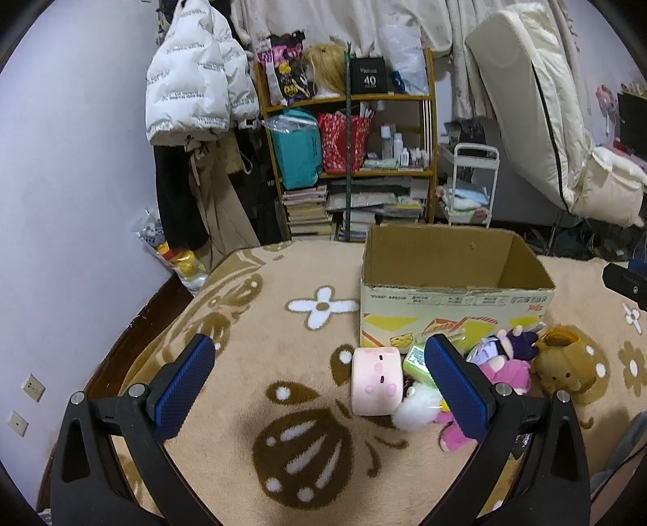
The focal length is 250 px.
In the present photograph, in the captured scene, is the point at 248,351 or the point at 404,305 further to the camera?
the point at 248,351

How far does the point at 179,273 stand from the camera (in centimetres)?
107.1

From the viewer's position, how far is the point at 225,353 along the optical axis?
0.336m

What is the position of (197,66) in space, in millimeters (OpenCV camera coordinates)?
(-391, -634, 535)

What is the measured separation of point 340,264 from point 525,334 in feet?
1.142

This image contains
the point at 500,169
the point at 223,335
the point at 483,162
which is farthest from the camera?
the point at 500,169

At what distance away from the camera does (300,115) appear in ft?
2.848

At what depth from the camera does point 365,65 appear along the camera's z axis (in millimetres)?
731

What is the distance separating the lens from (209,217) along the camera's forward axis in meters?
1.017

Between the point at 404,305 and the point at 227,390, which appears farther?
the point at 227,390

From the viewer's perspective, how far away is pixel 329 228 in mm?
1144

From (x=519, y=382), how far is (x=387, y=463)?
156 mm

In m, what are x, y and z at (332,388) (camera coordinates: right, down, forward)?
(0.015, 0.148, 0.272)

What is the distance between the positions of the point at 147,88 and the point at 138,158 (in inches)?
17.67

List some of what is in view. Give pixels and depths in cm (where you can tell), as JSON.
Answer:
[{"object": "green packet", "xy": [419, 362]}, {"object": "brown-yellow plush", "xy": [562, 366]}, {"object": "cluttered shelf", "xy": [352, 162], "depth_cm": 95.6}, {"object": "purple-clad doll", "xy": [510, 340], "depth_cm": 22.6}, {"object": "pink block plush", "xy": [376, 380], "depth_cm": 22.7}, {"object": "magenta bear", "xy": [508, 370], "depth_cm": 18.1}]

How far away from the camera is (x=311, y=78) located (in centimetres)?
84.4

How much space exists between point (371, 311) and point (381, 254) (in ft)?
0.465

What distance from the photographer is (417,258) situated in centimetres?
37.3
